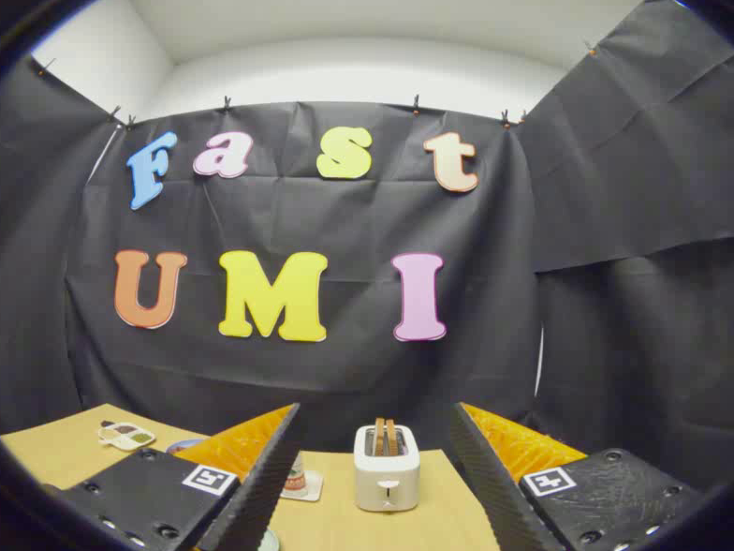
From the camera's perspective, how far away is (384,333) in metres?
0.894

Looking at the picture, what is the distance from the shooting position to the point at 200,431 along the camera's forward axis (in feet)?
2.526

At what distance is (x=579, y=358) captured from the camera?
0.629 metres

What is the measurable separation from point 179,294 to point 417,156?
1019 mm

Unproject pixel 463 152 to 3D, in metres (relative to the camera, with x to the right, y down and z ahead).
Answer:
(0.368, -0.547, 1.032)

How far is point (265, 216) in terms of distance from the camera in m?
0.959

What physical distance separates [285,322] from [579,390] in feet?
2.903

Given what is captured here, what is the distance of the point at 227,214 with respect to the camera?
3.103 ft

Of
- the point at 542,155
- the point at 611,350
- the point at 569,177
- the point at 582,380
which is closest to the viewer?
the point at 611,350

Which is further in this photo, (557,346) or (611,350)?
(557,346)

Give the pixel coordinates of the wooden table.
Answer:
(422, 530)

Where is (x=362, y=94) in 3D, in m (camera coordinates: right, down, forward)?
(-0.033, -0.927, 1.116)

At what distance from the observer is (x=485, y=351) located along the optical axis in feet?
2.836

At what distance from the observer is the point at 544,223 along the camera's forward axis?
849mm

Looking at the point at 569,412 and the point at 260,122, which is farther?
the point at 260,122

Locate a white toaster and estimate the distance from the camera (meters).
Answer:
(386, 467), 0.422 meters

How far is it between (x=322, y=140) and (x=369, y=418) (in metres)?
1.136

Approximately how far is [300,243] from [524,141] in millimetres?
956

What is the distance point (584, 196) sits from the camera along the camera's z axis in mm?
644
